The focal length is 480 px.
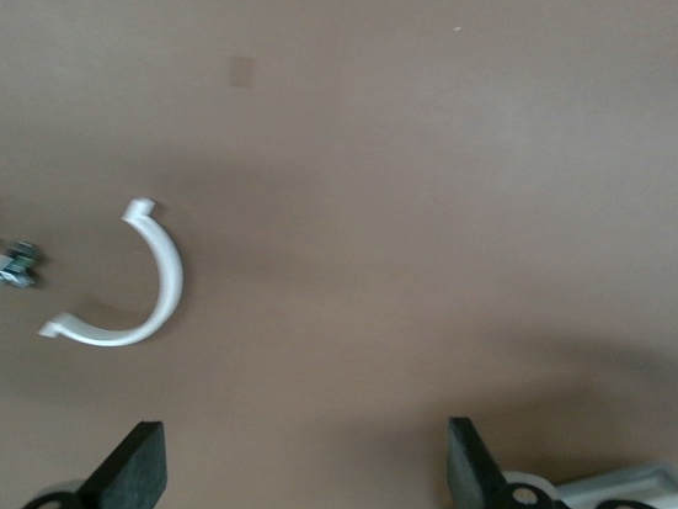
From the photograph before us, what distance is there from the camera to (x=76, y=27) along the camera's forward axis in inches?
18.36

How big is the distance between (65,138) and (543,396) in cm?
59.5

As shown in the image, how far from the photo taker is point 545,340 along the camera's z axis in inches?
20.85

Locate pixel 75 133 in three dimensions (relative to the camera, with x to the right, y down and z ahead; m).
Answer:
(-0.275, -0.126, 0.492)

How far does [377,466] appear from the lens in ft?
1.894

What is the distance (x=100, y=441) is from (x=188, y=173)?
0.352m

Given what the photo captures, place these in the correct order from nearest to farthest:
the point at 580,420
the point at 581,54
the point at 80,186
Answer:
1. the point at 581,54
2. the point at 80,186
3. the point at 580,420

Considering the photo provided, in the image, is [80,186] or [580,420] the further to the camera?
[580,420]

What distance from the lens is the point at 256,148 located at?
0.489m

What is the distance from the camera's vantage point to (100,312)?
21.27 inches

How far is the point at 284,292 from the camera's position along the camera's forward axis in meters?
0.527

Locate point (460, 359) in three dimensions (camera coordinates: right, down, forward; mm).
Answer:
(137, 118, 539)

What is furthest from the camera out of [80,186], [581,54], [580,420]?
[580,420]

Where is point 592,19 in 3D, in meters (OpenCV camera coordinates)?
(0.241, -0.224, 0.448)

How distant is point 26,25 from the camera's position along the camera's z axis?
0.468 metres

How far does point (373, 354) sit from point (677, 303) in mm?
334

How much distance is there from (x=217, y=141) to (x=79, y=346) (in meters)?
0.292

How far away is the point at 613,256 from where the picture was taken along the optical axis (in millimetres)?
504

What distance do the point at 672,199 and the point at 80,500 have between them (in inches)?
22.17

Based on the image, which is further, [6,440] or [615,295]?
[6,440]

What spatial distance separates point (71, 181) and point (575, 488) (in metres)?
0.670

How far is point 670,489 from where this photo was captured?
1.746 ft

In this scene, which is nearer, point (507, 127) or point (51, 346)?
point (507, 127)
